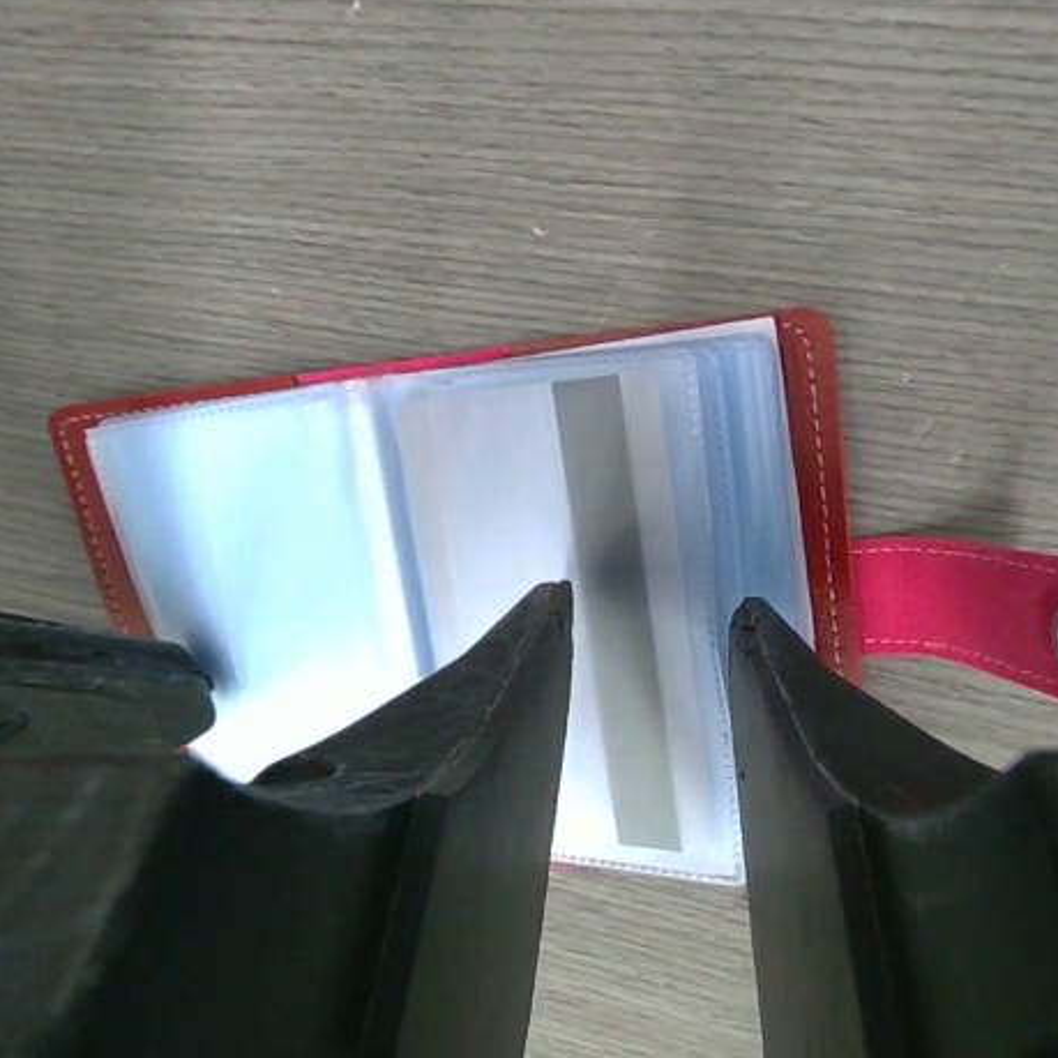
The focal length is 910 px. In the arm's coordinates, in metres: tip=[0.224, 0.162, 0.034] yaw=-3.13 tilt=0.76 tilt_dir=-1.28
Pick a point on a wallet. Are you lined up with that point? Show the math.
Wallet: pixel (323, 529)
Going straight down, the gripper lands at: (657, 601)
Gap right in the picture ≈ -0.069 m
Gap up in the picture ≈ 0.009 m
Picture right, in the arm's axes = (cos(yaw), sin(yaw)) = (cos(-3.13), sin(-3.13)) = (-1.000, -0.012)
Picture up, in the arm's axes = (-sin(yaw), cos(yaw)) = (0.012, -1.000)
Move = gap right × picture right + gap up × picture up = -0.069 × (-1.000, -0.012) + 0.009 × (0.012, -1.000) = (0.069, -0.008) m
New position = tip + move = (0.224, 0.162) + (0.069, -0.008) = (0.293, 0.154) m
Length of the move = √(0.069² + (-0.008)²) = 0.069 m
Lined up (within 0.02 m)? 0.069 ≥ 0.02, so no
